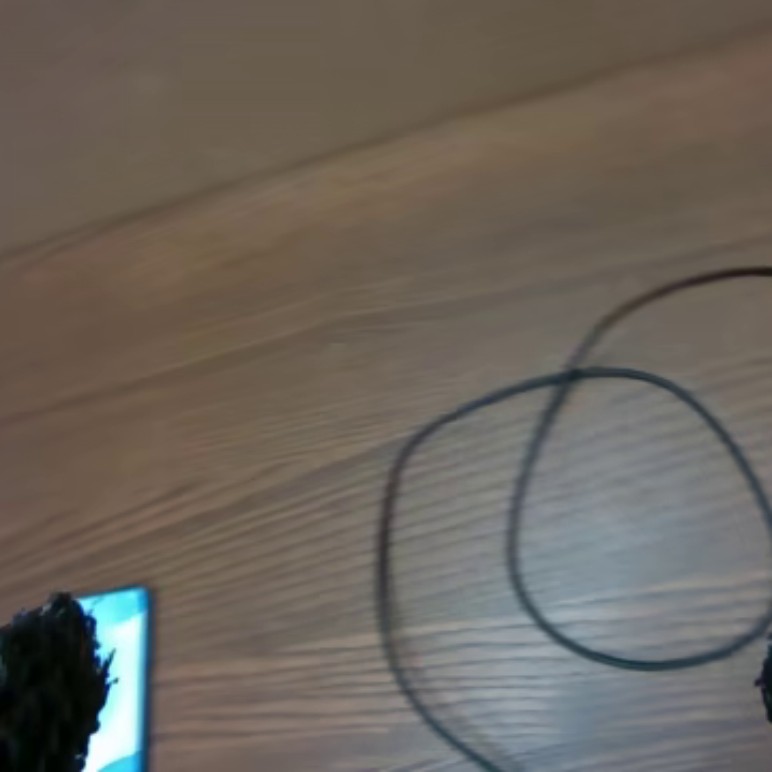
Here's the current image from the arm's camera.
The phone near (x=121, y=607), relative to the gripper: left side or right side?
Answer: left
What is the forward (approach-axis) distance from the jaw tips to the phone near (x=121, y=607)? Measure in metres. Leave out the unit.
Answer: 0.283
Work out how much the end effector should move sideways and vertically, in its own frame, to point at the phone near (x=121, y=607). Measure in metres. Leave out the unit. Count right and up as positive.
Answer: (-0.221, -0.256)
